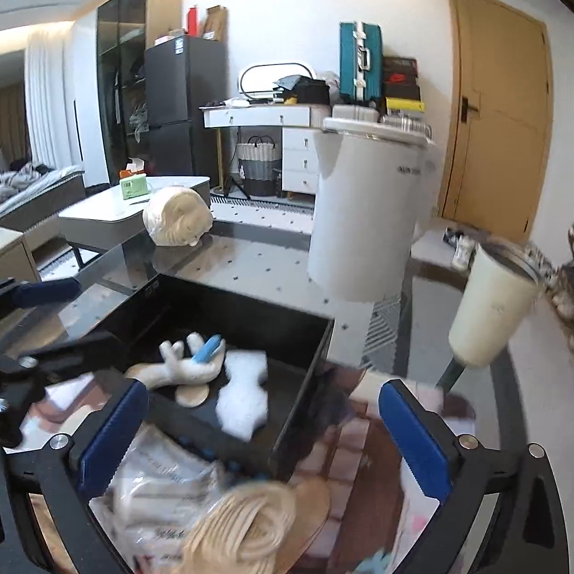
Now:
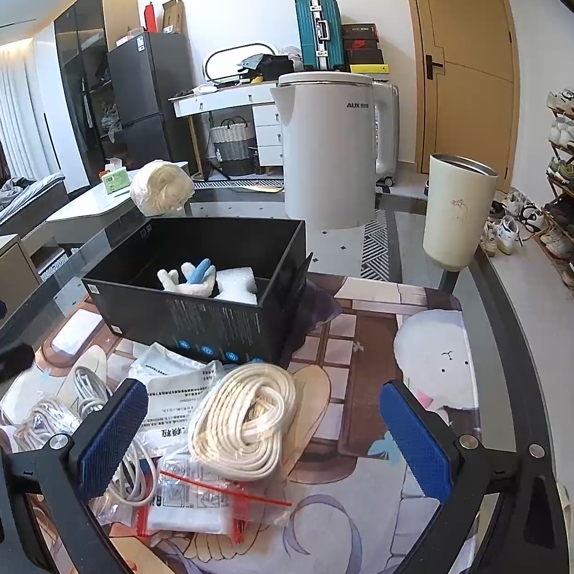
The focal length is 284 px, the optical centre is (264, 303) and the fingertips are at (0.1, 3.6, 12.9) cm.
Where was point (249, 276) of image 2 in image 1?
[261, 363]
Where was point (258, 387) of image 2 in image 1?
[259, 508]
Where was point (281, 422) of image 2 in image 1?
[277, 545]
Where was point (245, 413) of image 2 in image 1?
[244, 534]
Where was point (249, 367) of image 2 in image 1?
[253, 484]
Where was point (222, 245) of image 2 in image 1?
[235, 321]
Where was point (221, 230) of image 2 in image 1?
[236, 305]
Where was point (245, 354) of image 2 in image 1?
[249, 466]
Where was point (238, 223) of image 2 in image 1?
[256, 303]
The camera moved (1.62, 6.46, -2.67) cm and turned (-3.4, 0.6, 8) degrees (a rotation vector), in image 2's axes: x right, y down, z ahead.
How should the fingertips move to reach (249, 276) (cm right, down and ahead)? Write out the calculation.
Same point in image 1: (261, 363)
Lens distortion: small
Without the rotation = (261, 363) rotated by (3.4, -0.6, -8) degrees = (265, 346)
Shift in y = 346 - 276 = 70 px
Pixels from centre = 346 - 303 = 43 px
Depth = (focal length × move down - pixels from centre × move ahead) / shift = (284 × 6.46 - 43 × (-2.67)) / 70 = (1834.64 - (-114.81)) / 70 = 1949.45 / 70 = 27.8 cm
Right of the camera = (x - centre x) × depth / focal length = (249 - 264) × 27.8 / 284 = -1.5 cm
Down from the camera = (y - centre y) × depth / focal length = (276 - 303) × 27.8 / 284 = -2.6 cm
From the fingertips = (right, down, depth) - fingertips = (-1.5, -2.6, 27.8) - (0.1, 3.6, 12.9) = (-1.6, -6.2, 14.9) cm
Would the fingertips close on that exact spot? no
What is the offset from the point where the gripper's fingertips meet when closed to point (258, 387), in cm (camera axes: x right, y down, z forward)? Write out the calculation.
Same point in image 1: (259, 508)
Lens distortion: too large to triangulate
Estimated depth ≈ 17.3 cm
Right of the camera = (x - centre x) × depth / focal length = (258 - 264) × 17.3 / 284 = -0.4 cm
Down from the camera = (y - centre y) × depth / focal length = (387 - 303) × 17.3 / 284 = 5.1 cm
From the fingertips = (right, down, depth) - fingertips = (-0.4, 5.1, 17.3) - (0.1, 3.6, 12.9) = (-0.5, 1.5, 4.4) cm
Would the fingertips close on that exact spot? no
